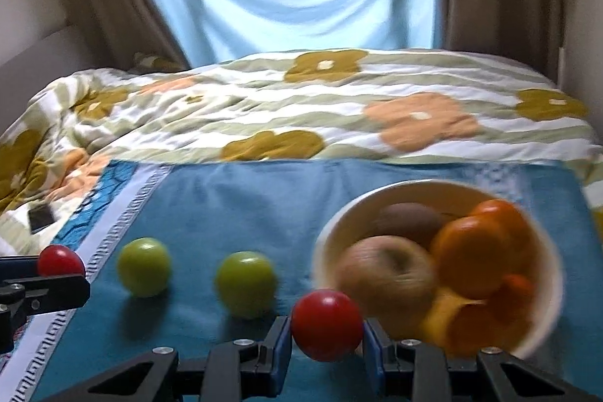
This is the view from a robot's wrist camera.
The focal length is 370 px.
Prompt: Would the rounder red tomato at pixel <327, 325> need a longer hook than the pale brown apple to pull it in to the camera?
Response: no

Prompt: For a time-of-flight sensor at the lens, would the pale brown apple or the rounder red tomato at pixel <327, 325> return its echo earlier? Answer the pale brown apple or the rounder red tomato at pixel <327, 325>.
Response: the rounder red tomato

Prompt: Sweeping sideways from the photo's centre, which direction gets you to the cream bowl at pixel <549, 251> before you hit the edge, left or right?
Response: right

